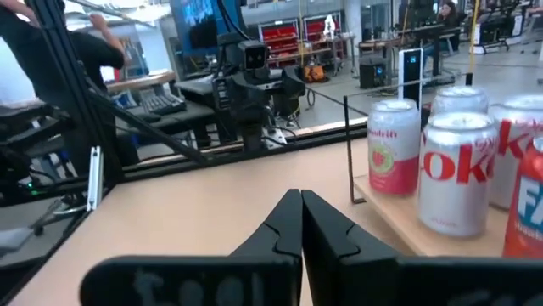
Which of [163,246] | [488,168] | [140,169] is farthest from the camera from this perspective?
[140,169]

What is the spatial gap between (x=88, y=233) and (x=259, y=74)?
1.451ft

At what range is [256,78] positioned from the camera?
52.5 cm

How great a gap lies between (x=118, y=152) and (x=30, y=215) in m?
0.231

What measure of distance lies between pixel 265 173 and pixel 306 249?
0.548 meters

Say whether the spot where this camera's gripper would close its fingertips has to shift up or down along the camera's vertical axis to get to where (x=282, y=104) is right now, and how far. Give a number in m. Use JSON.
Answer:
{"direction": "up", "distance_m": 0.120}

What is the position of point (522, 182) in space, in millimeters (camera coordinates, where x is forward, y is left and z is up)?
(199, -180, -21)

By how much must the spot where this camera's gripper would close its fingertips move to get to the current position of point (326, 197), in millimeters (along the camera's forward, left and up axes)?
(390, -80, -60)

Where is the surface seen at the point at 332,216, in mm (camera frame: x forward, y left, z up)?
(80, -16, -18)

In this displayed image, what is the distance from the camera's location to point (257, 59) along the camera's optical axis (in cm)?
53.1

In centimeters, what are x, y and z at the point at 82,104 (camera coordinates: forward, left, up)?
(61.0, 43.3, 11.1)

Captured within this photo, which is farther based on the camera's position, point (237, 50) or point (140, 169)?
point (140, 169)

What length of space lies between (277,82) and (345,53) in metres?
4.312

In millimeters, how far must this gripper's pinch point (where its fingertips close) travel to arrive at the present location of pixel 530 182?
187

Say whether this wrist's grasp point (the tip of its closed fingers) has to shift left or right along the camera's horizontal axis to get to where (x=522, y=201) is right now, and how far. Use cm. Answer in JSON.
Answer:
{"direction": "right", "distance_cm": 17.1}

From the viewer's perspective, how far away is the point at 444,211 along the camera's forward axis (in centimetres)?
28.3

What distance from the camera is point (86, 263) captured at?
0.429 metres

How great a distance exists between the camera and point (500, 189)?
1.015 ft

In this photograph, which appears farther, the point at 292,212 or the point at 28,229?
the point at 28,229

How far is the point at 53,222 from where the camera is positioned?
57.8 centimetres

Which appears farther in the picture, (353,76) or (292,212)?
(353,76)

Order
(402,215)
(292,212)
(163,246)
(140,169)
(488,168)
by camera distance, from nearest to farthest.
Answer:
1. (292,212)
2. (488,168)
3. (402,215)
4. (163,246)
5. (140,169)

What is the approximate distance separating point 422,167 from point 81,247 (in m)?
0.545

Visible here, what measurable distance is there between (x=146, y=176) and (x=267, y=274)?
77.5 centimetres

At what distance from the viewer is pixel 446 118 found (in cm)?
28.3

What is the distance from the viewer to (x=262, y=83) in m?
0.532

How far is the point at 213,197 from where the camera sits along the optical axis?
56.9 centimetres
